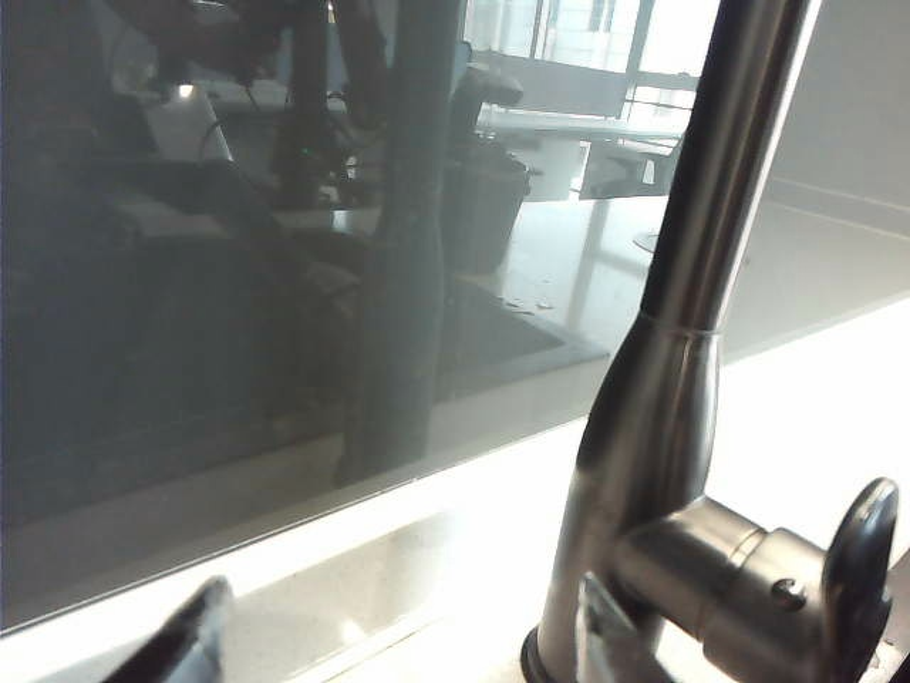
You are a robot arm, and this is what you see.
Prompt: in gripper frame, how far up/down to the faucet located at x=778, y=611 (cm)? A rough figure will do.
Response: down by 6

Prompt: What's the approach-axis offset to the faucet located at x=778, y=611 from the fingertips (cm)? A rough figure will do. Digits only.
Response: 4

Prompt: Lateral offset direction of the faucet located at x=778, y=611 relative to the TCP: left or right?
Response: right

